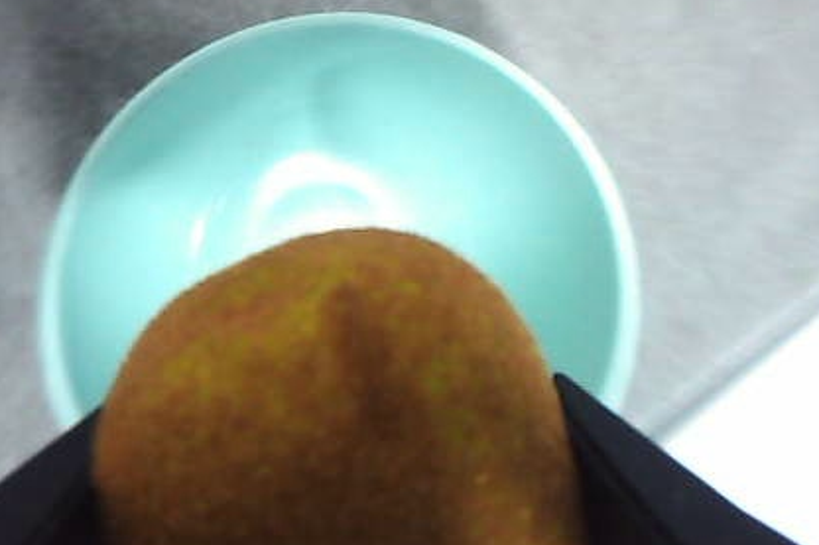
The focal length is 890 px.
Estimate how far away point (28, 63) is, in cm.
22.4
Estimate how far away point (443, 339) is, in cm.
8.7
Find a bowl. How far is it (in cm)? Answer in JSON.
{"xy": [304, 124], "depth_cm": 22.1}
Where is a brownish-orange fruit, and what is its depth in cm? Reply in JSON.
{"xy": [333, 463], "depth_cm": 8.1}
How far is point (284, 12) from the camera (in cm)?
23.0
